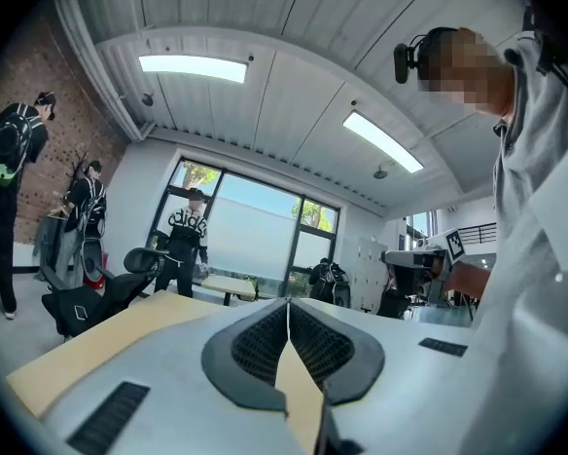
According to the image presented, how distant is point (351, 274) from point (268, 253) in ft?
5.039

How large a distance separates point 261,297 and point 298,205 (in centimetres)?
197.3

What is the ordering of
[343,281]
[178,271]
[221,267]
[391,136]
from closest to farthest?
[391,136], [178,271], [343,281], [221,267]

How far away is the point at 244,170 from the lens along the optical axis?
256.0 centimetres

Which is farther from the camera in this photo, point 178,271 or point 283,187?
point 283,187

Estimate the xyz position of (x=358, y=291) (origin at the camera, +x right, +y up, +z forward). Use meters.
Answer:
(1.294, -1.124, 2.289)

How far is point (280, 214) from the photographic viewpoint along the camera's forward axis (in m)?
2.917

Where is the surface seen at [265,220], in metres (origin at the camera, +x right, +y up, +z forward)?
(-0.363, 0.131, 2.803)

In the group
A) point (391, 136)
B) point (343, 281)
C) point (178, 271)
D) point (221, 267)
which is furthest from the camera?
point (221, 267)

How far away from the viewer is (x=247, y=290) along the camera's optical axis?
5.112ft

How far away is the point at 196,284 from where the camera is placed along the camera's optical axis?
2269 mm

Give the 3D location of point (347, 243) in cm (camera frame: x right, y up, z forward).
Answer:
(129.7, -31.9, 285.1)

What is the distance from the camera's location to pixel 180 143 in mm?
2145

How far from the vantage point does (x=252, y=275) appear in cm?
259.0

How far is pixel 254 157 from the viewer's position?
8.005 feet

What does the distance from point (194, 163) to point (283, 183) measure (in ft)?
5.922

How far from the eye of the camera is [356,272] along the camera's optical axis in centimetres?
233.2

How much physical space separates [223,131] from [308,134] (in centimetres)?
136.8

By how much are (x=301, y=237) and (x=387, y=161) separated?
2.030 meters

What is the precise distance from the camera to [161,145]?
2.044 meters

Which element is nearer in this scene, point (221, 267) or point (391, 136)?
point (391, 136)

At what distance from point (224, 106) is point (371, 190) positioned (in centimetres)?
300.4
